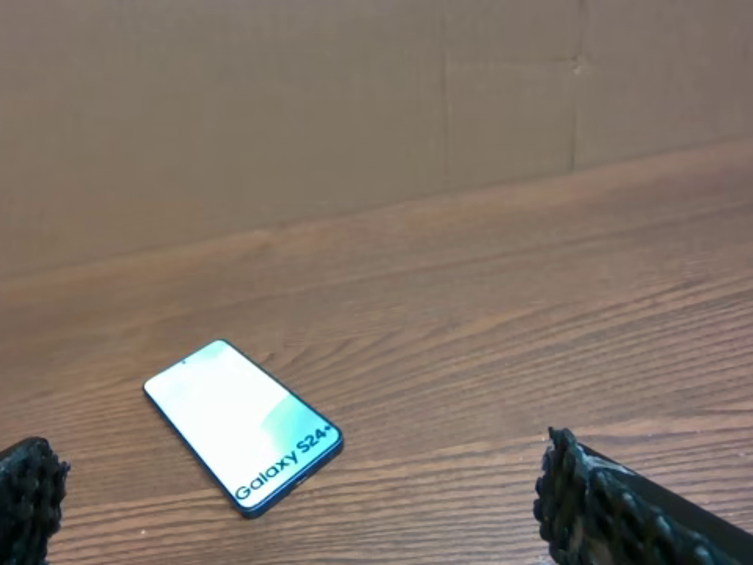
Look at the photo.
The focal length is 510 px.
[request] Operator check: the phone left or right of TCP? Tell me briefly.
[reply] Easy: left.
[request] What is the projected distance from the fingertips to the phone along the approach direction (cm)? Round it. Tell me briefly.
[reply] About 17 centimetres along the axis.
